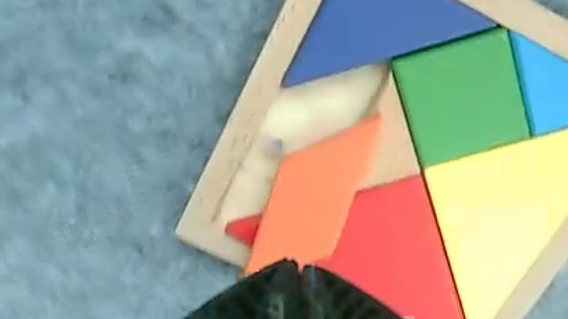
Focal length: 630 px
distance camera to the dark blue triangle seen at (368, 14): 184 millimetres
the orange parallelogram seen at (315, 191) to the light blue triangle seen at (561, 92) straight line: 82 millimetres
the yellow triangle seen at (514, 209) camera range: 204 millimetres
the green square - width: 35 millimetres
